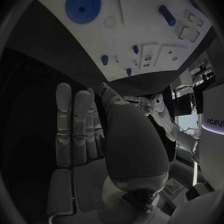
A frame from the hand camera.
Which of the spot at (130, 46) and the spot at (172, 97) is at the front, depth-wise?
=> The spot at (130, 46), I think.
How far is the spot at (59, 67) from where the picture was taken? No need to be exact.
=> That's 194 mm.
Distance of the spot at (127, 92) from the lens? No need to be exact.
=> About 601 mm.
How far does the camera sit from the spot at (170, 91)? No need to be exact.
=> 1269 mm.
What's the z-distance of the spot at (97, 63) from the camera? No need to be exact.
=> It's about 230 mm away.
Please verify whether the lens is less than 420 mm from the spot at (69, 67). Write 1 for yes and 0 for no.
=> 1
